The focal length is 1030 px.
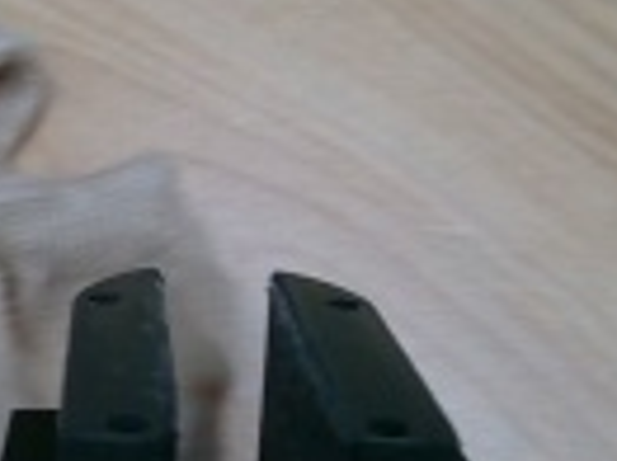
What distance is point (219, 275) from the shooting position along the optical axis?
128 mm

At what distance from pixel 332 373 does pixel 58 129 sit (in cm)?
7.6

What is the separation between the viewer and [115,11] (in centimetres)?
15.9

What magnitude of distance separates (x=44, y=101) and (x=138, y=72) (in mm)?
15

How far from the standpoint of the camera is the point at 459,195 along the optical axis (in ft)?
0.475

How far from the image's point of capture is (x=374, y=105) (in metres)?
0.152

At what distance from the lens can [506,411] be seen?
128 mm

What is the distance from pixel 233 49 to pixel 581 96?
50 mm

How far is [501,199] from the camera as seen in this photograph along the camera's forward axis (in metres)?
0.145

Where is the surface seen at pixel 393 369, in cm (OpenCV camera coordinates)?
(0.7, 1.1, 8.6)

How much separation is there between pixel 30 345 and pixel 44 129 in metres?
0.045

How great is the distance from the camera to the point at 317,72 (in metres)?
0.155

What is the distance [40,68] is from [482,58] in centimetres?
6.5

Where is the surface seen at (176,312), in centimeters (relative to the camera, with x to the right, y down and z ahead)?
(-1.5, 0.9, 11.5)

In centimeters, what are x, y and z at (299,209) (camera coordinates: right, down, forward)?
(-0.2, -0.3, 14.1)

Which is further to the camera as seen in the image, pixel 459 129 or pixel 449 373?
pixel 459 129

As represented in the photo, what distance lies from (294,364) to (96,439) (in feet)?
0.075

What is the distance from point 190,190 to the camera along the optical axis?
14.1 centimetres

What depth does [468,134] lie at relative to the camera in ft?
0.496
